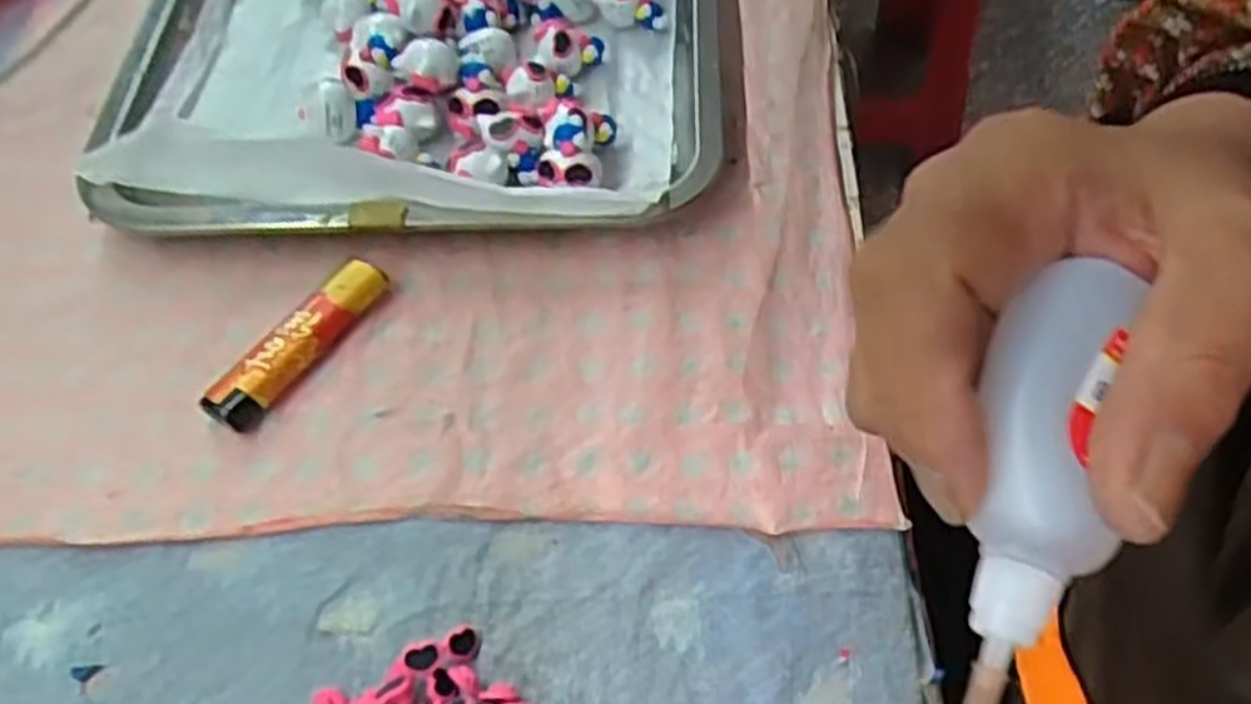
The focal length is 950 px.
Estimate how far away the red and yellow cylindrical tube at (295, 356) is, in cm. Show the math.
Opposite edges: (218, 421), (375, 265)
Actual size: about 8.3 cm
Size in the image = sqrt((375 - 218)^2 + (421 - 265)^2) = 221 px
Depth = focal length * actual size / size in the image = 950 * 8.3 / 221 = 35.7 cm
